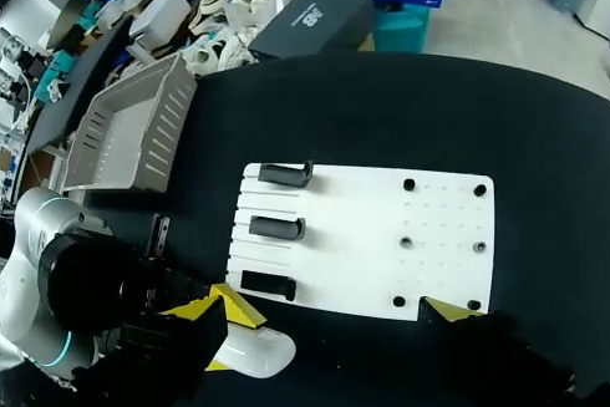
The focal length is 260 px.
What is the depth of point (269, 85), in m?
0.364
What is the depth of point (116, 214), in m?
0.392
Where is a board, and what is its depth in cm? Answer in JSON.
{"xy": [367, 245], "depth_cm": 26.7}
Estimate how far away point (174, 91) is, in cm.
35.3
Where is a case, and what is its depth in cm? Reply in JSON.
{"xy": [255, 350], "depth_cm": 12.4}
